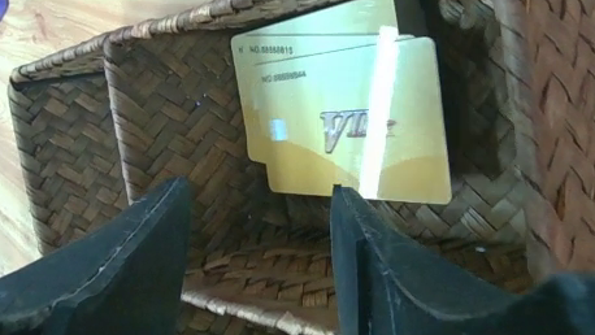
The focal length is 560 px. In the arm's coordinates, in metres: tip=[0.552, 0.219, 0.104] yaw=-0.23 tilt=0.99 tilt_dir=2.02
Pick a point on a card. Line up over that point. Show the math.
Card: at (352, 103)
Spot straight below the gripper: (387, 155)
Error right in the image ≈ -0.014 m
Error up in the image ≈ 0.016 m
Image right, in the arm's axes = (cos(yaw), sin(yaw)) = (cos(-0.23), sin(-0.23)) = (0.974, -0.228)
Image up, in the arm's axes = (-sin(yaw), cos(yaw)) = (0.228, 0.974)
Move = error right × image right + error up × image up = -0.014 × (0.974, -0.228) + 0.016 × (0.228, 0.974) = (-0.010, 0.019) m
New position = tip + move = (0.552, 0.219) + (-0.010, 0.019) = (0.542, 0.238) m
Length of the move = √((-0.010)² + 0.019²) = 0.021 m
Lined up to begin with (within 0.02 m)? 0.021 ≥ 0.02, so no
